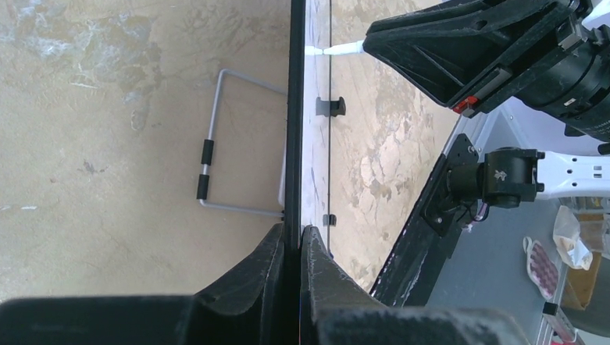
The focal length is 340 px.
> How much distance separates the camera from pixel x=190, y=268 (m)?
That's 0.345 m.
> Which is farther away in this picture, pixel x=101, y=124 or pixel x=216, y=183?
Pixel x=216, y=183 lies farther out.
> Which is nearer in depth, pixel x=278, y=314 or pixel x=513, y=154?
It's pixel x=278, y=314.
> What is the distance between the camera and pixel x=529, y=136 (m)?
About 0.771 m from the camera.
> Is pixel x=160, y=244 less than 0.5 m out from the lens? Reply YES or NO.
YES.
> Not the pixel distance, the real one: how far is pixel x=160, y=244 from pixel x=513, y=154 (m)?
Close to 0.485 m.
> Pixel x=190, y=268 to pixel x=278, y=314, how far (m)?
Looks like 0.281 m.
